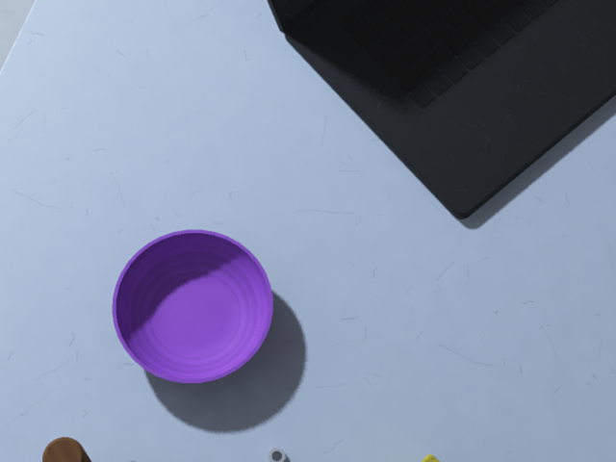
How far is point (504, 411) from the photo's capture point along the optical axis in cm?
127.4

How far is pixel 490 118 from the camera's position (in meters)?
1.351

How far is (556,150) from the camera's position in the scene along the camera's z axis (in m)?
1.354

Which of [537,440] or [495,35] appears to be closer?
[537,440]

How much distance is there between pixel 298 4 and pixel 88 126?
0.703 feet

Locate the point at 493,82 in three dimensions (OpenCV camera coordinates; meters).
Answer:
(0.162, -0.130, 1.363)

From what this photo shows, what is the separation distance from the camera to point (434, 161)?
1.337m

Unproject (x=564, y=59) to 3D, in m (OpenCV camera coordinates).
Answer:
(0.226, -0.152, 1.371)

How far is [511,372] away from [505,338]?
30 mm

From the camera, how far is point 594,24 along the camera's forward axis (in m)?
1.382

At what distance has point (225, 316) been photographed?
1.297m

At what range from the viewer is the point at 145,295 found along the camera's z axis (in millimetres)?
1298

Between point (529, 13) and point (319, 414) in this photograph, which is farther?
point (529, 13)

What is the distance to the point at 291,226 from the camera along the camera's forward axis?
4.359 ft

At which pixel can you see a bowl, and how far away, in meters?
[192,306], 1.300 meters

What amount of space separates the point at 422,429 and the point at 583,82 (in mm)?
342

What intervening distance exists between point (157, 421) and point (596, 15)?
1.731ft
